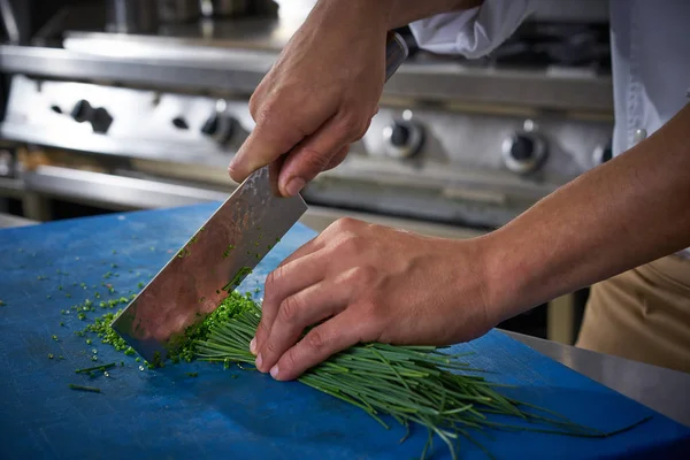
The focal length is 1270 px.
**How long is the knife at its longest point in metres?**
0.280 metres end to end.

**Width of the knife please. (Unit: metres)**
That'd be about 0.045 metres.

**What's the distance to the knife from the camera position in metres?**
It's 0.879 metres away.

